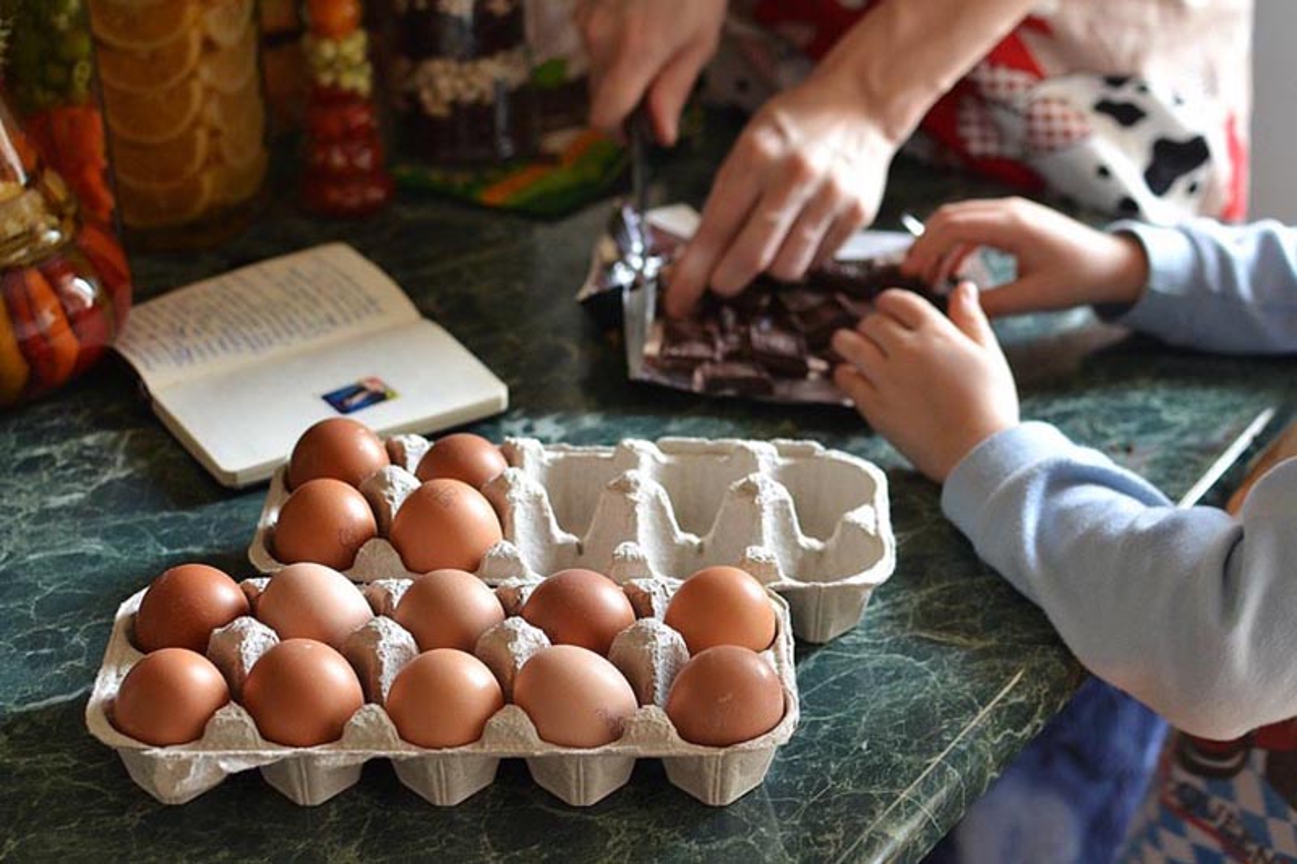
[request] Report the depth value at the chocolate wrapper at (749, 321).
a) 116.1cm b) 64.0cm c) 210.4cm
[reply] a) 116.1cm
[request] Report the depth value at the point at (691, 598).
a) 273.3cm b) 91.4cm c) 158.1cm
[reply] b) 91.4cm
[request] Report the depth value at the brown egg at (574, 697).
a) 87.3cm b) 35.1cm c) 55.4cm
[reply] a) 87.3cm
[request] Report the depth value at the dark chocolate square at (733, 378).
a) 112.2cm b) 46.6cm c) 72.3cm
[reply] a) 112.2cm
